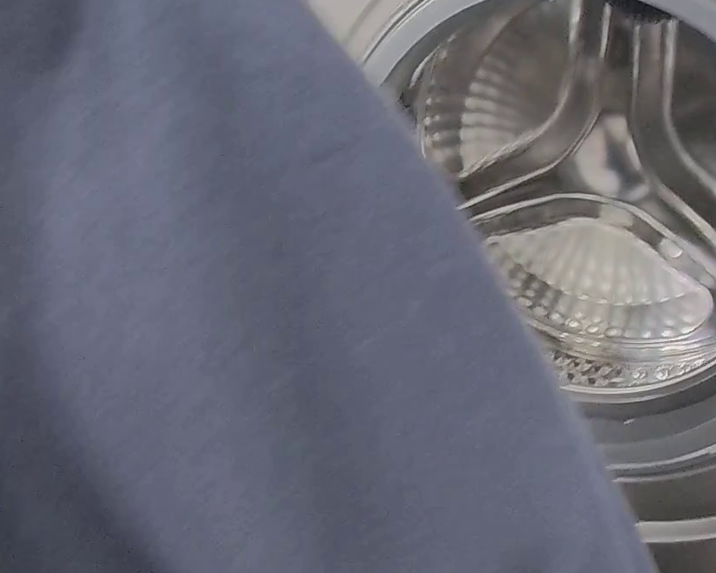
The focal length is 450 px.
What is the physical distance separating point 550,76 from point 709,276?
281 mm

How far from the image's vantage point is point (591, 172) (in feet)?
1.561

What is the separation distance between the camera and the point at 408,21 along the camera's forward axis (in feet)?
0.776

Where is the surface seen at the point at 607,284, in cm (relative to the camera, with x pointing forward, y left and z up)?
(51.0, -30.1, 0.9)

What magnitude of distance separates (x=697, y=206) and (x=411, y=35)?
1.231 ft

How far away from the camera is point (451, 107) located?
1.790 ft

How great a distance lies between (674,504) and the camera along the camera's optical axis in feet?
0.825

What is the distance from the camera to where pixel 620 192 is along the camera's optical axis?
1.525ft

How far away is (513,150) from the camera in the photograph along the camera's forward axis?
20.46 inches

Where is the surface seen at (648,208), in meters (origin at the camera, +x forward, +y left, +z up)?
(0.452, -0.318, 0.094)

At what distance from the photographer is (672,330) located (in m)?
0.470

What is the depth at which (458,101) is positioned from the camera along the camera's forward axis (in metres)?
0.538

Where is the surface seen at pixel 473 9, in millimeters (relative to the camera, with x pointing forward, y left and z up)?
(220, -62, 148)

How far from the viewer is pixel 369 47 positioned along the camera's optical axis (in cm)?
25.9
